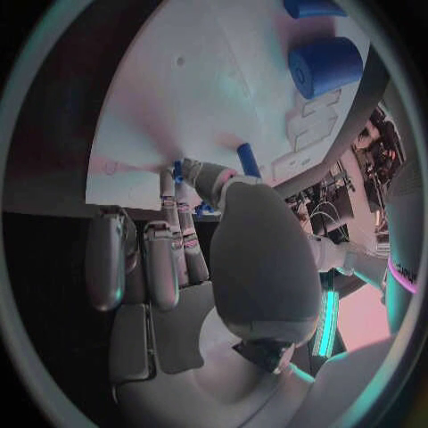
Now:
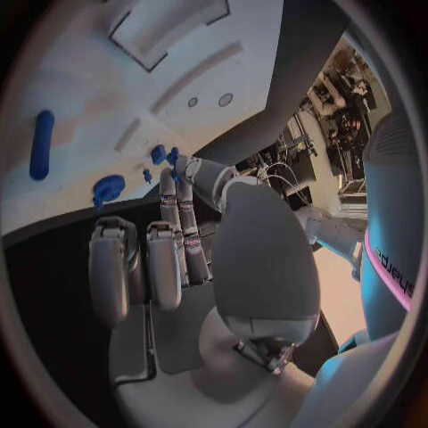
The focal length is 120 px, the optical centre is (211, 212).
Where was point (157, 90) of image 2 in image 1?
[283, 154]
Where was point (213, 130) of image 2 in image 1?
[289, 176]
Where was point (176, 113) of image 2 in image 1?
[281, 166]
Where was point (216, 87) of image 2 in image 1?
[304, 155]
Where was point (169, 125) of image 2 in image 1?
[274, 171]
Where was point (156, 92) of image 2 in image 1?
[282, 154]
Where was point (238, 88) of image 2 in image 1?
[313, 154]
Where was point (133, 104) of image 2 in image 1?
[270, 157]
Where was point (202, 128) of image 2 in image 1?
[285, 175]
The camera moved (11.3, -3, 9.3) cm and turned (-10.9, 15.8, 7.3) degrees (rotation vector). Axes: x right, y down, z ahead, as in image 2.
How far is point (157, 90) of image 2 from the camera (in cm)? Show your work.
In image 1: (283, 154)
Lens distortion: too large to triangulate
Estimated depth ≈ 8.7 cm
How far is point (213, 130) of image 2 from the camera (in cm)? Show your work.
In image 1: (289, 176)
Lens distortion: too large to triangulate
Estimated depth ≈ 21.3 cm
